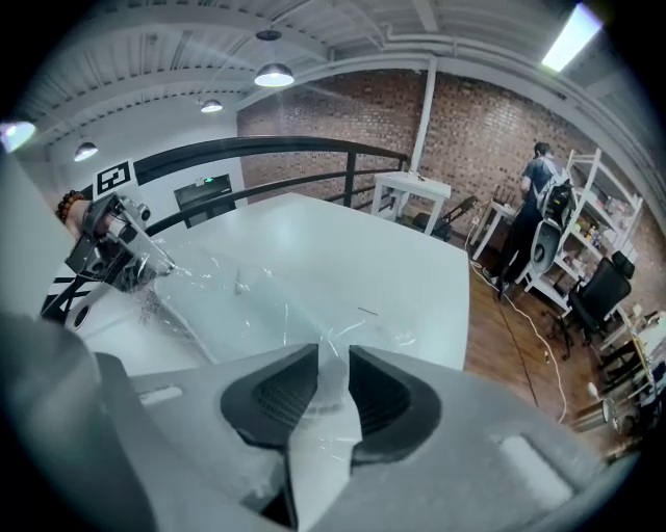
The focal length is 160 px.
range to point (193, 328) (metres): 0.15
point (445, 321)–the bag at (239, 296) distance (metres): 0.27
front-most of point (221, 358), the bag at (239, 296): point (221, 358)
range to point (329, 135) (metres): 2.45
